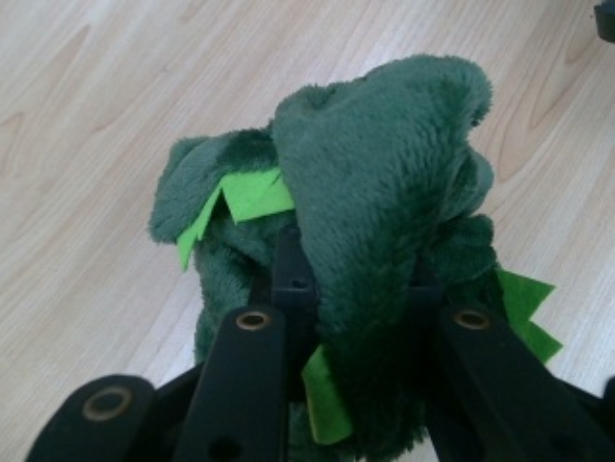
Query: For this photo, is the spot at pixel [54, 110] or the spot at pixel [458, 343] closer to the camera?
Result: The spot at pixel [458, 343], I think.
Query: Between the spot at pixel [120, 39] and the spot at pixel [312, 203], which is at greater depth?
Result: I'd go with the spot at pixel [120, 39].
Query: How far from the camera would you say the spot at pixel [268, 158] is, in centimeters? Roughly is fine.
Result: It's roughly 11 cm from the lens.
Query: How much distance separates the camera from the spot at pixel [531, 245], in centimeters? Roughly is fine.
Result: About 24 cm.
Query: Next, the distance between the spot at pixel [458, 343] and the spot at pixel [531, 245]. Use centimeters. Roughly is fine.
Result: That's roughly 20 cm.
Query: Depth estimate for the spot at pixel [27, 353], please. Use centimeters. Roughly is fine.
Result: 23 cm or so.
